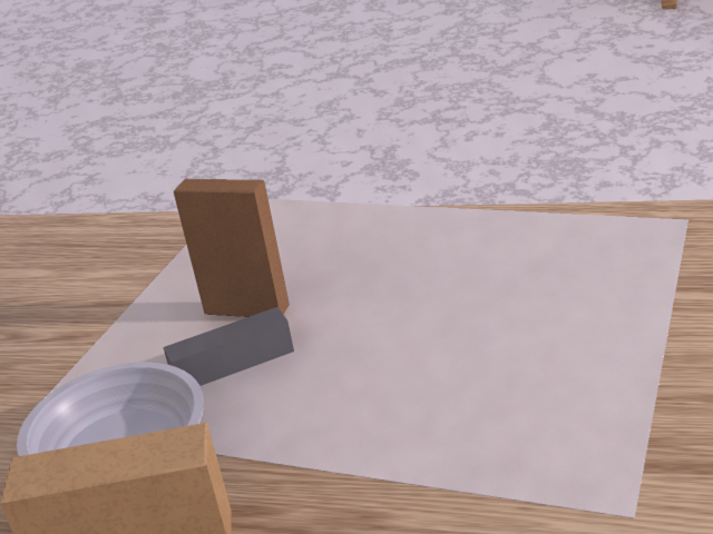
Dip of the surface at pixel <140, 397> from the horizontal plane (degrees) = 49
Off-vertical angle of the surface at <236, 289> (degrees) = 0
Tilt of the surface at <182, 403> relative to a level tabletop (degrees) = 53
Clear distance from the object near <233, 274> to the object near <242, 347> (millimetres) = 16
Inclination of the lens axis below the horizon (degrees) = 31
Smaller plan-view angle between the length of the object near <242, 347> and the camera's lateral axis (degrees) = 24
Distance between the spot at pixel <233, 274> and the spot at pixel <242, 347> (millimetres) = 49
